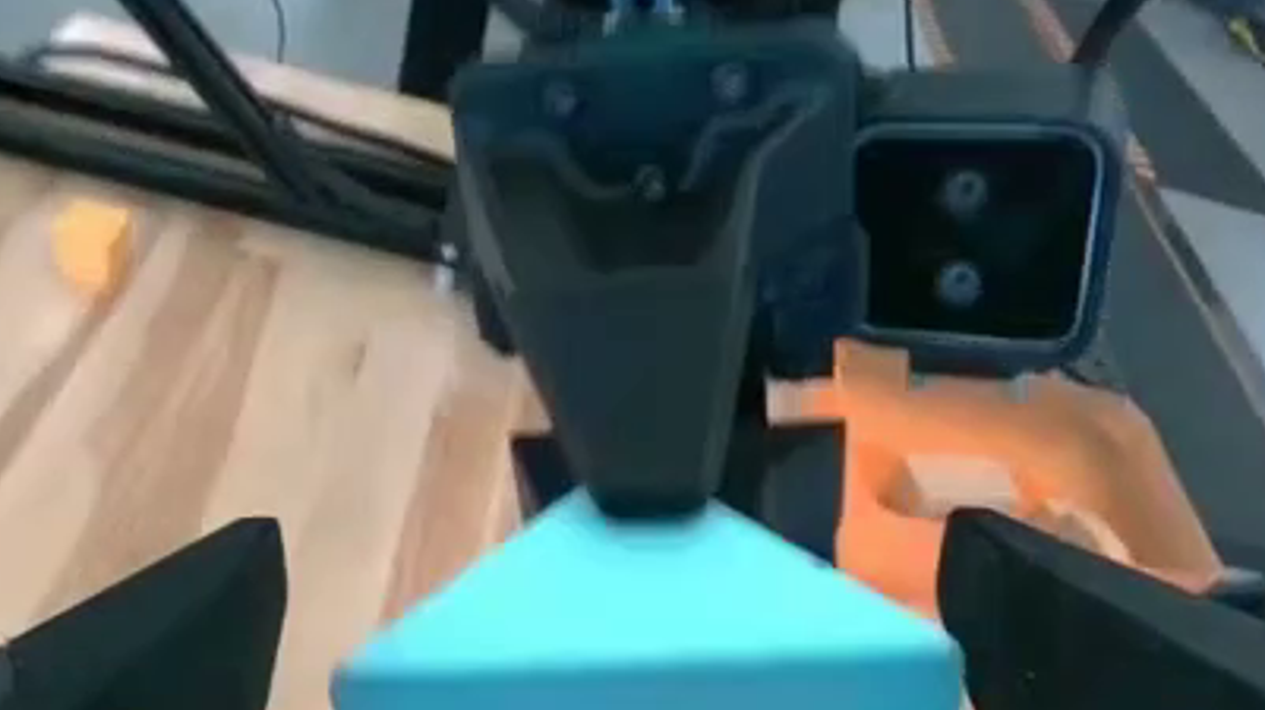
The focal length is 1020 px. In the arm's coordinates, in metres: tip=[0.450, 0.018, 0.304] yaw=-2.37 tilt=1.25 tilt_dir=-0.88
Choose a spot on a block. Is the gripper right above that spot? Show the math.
Block: at (648, 670)
Spot straight below the gripper: (614, 560)
Error right in the picture: about -0.001 m
Error up in the picture: about -0.020 m
Picture right, in the arm's axes = (cos(yaw), sin(yaw)) = (cos(-2.37), sin(-2.37)) = (-0.717, -0.697)
Picture up, in the arm's axes = (-sin(yaw), cos(yaw)) = (0.697, -0.717)
Move = error right * picture right + error up * picture up = -0.001 * (-0.717, -0.697) + (-0.020) * (0.697, -0.717) = (-0.013, 0.015) m
Goal = tip + move = (0.450, 0.018) + (-0.013, 0.015) = (0.437, 0.033) m
Length of the move = sqrt((-0.013)^2 + 0.015^2) = 0.01985 m
Lined up (within 0.02 m)? 0.01985 < 0.02, so yes
